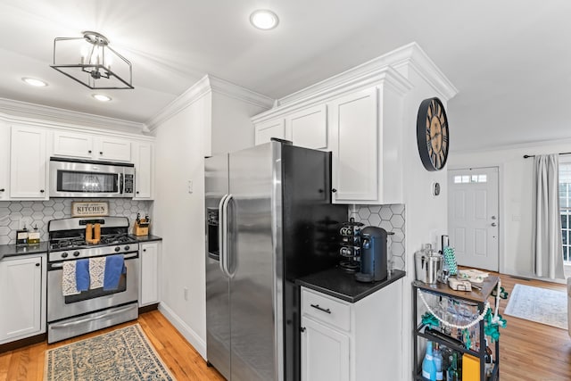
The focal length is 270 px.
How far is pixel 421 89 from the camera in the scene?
7.38ft

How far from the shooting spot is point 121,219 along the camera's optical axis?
375 cm

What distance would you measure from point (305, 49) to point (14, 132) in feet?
10.2

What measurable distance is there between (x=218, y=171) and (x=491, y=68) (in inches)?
96.0

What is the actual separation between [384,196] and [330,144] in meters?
0.57

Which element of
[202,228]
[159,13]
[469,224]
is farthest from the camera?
[469,224]

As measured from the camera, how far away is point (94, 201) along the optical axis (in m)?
3.59

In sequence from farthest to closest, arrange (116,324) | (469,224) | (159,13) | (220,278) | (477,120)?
(469,224) → (477,120) → (116,324) → (220,278) → (159,13)

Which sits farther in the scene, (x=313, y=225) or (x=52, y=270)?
(x=52, y=270)

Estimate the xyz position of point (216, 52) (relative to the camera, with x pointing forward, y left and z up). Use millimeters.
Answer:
(2092, 529, 1058)

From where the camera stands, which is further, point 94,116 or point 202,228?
point 94,116

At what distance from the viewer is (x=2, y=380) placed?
2.21 meters

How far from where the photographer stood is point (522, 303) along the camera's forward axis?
13.1ft

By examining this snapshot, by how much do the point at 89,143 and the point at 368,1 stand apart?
3.37 metres

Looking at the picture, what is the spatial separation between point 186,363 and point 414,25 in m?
3.19

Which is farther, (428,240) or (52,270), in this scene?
(52,270)

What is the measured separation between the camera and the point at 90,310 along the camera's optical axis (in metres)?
2.99

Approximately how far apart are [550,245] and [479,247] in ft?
3.65

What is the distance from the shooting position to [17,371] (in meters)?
2.32

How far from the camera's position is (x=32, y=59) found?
2.18m

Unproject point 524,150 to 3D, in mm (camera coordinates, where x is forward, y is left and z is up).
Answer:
(5348, -4667, 785)

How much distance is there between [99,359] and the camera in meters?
2.49

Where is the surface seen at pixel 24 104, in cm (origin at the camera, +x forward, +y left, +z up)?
(312, 297, 98)
